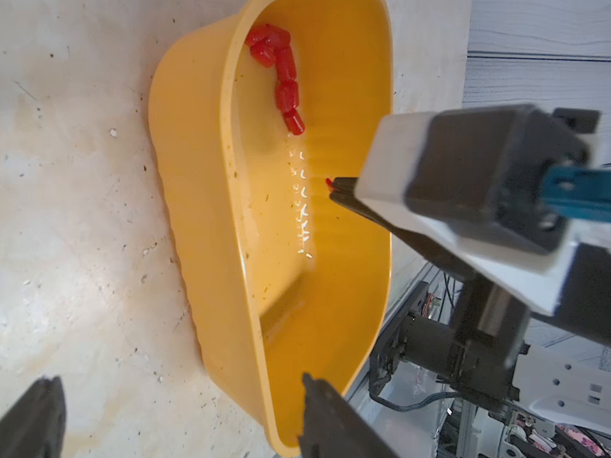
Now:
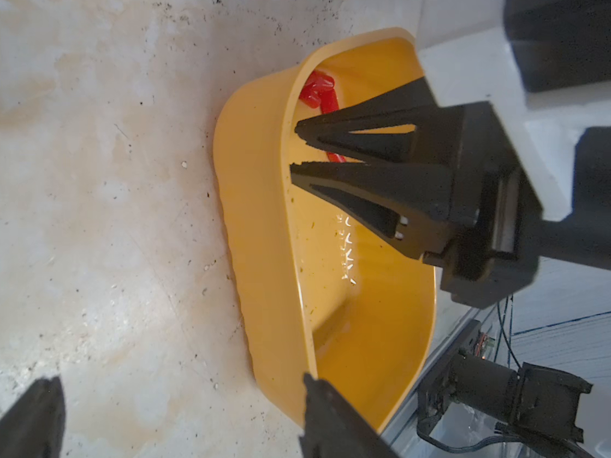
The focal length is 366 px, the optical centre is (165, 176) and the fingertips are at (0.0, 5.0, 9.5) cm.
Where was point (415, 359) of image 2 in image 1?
[370, 332]
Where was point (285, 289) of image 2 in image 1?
[230, 280]
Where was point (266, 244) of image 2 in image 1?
[209, 226]
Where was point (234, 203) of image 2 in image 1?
[174, 181]
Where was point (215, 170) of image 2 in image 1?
[152, 139]
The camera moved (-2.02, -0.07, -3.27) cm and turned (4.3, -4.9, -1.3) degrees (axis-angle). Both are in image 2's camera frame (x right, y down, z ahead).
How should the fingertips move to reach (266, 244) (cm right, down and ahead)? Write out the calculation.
In image 1: (209, 226)
Lens distortion: small
Without the rotation = (209, 226) rotated by (-4.3, 4.9, 1.3) degrees = (240, 257)
Parallax in x = 240 − 266 = -26 px
Pixels from centre = 240 − 165 = 75 px
Depth = (focal length × move right − pixels from centre × move ahead) / parallax = (366 × (-2.02) − 75 × (-3.27)) / (-26) = (-739.32 − (-245.25)) / (-26) = -494.07 / (-26) = 19.0 cm
Right of the camera ≈ 5.2 cm
Down from the camera ≈ 3.3 cm
From the fingertips = (right, down, depth) − fingertips = (5.2, 3.3, 19.0) − (0.0, 5.0, 9.5) = (5.2, -1.7, 9.5) cm
Between the fingers? no
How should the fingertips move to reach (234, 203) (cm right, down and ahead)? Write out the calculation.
In image 1: (174, 181)
Lens distortion: small
Without the rotation = (174, 181) rotated by (-4.3, 4.9, 1.3) degrees = (205, 209)
Parallax in x = 205 − 234 = -29 px
Pixels from centre = 205 − 165 = 40 px
Depth = (focal length × move right − pixels from centre × move ahead) / parallax = (366 × (-2.02) − 40 × (-3.27)) / (-29) = (-739.32 − (-130.8)) / (-29) = -608.52 / (-29) = 21.0 cm
Right of the camera ≈ 3.9 cm
Down from the camera ≈ 1.4 cm
From the fingertips = (right, down, depth) − fingertips = (3.9, 1.4, 21.0) − (0.0, 5.0, 9.5) = (3.9, -3.6, 11.5) cm
Between the fingers? no
